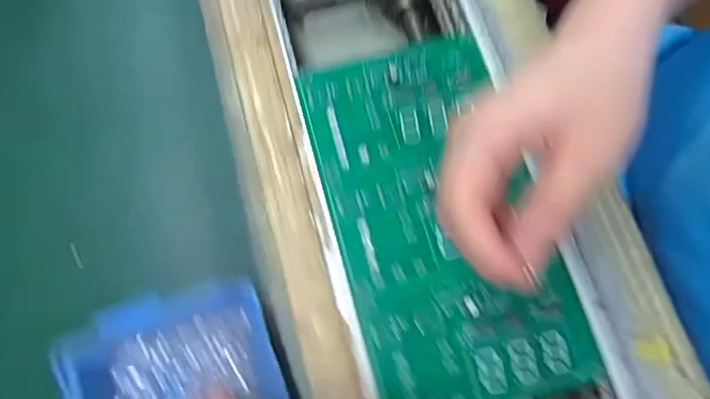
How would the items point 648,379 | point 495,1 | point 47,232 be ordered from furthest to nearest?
point 495,1
point 47,232
point 648,379

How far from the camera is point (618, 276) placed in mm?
287

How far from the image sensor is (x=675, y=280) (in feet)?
1.064

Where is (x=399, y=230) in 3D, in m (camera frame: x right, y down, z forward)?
(0.027, 0.019, 0.301)

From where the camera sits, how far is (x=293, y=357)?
0.274 metres

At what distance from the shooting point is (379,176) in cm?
31.0

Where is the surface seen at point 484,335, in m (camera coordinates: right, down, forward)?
(0.074, 0.077, 0.286)

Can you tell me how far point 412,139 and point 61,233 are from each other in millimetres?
229

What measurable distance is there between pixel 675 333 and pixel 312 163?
0.228 metres

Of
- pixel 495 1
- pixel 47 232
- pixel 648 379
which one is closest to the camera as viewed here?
pixel 648 379

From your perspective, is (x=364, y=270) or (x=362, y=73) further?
(x=362, y=73)

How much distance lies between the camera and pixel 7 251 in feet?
0.950

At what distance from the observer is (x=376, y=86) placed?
12.91 inches

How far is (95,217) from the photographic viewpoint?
1.048 ft

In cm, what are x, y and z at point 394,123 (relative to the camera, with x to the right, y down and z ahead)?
(2.6, -5.0, 32.2)

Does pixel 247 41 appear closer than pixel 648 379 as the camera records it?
No

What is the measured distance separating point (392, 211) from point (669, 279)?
0.622ft

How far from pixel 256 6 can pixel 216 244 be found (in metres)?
0.168

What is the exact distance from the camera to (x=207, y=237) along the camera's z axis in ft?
1.120

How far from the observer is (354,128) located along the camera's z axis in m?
0.322

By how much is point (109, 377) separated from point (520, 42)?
31.6cm
